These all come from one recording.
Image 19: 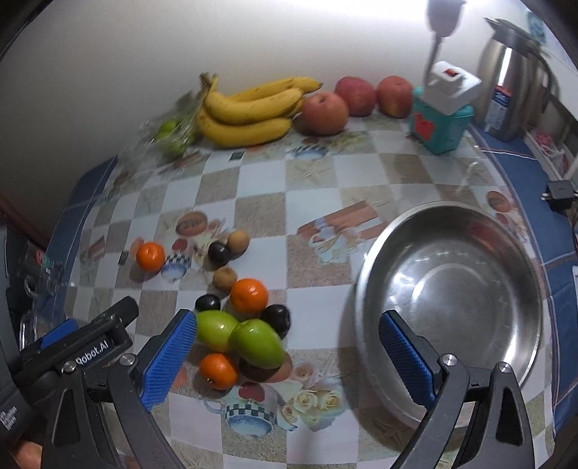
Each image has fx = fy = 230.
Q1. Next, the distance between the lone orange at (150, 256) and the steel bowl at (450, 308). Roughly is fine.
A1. Around 349 millimetres.

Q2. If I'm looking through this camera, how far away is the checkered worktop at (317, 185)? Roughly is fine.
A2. Roughly 286 millimetres from the viewpoint.

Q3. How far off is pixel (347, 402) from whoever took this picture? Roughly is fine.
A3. I'd estimate 162 millimetres.

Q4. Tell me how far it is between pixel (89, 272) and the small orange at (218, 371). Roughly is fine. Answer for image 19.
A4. It comes to 333 millimetres.

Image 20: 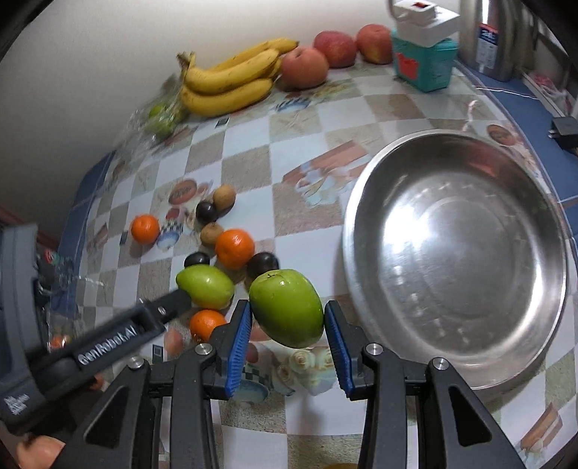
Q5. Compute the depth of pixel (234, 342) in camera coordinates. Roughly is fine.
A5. I'd estimate 80 millimetres.

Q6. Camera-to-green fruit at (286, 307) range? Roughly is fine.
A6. Estimated at 104 millimetres.

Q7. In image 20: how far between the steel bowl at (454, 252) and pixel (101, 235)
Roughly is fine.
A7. I get 535 millimetres.

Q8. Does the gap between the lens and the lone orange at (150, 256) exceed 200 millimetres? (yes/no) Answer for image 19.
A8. Yes

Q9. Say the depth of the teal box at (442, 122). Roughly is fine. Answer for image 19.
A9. Somewhere near 237 millimetres.

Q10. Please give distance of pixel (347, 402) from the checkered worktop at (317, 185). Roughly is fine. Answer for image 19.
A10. It comes to 248 millimetres.

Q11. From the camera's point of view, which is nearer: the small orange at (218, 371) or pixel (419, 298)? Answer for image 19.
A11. The small orange at (218, 371) is closest.

